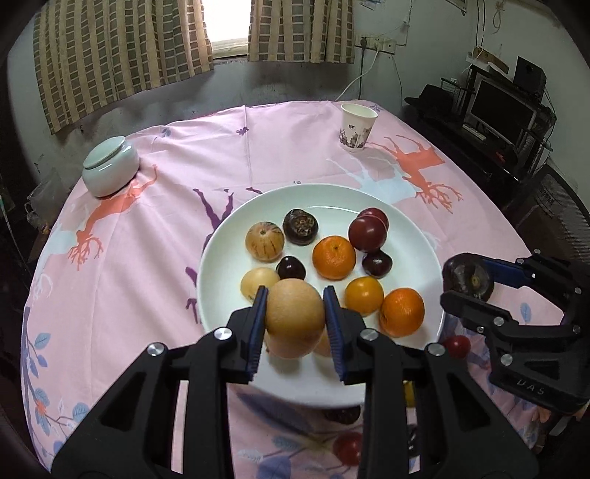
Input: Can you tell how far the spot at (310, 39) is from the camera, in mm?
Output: 640 millimetres
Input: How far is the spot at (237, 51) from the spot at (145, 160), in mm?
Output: 719 millimetres
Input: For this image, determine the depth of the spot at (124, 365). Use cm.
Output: 16.0 centimetres
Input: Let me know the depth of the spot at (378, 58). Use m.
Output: 0.866 metres
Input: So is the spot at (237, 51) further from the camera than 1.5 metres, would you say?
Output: No
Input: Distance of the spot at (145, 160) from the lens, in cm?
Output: 39.5 centimetres
